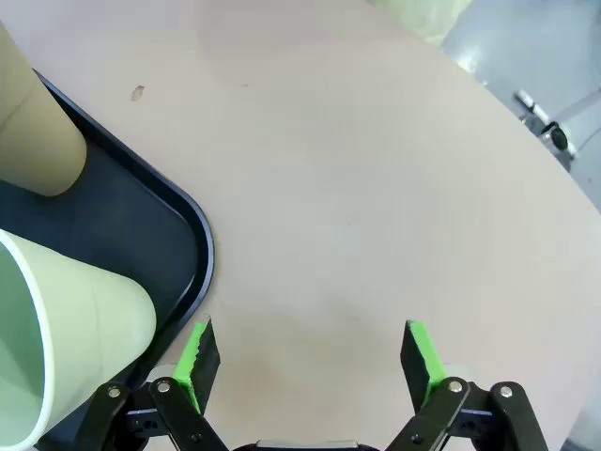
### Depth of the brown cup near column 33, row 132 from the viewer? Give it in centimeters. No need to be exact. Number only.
16

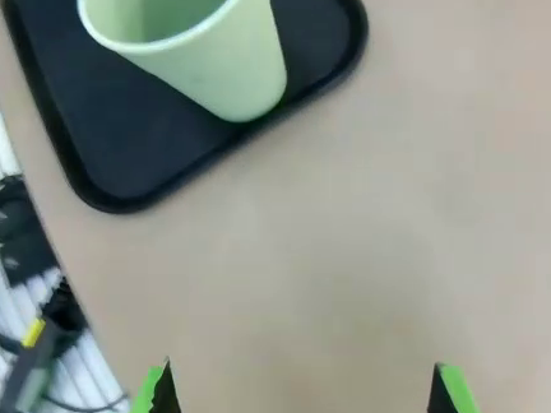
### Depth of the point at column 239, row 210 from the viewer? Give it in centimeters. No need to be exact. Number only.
33

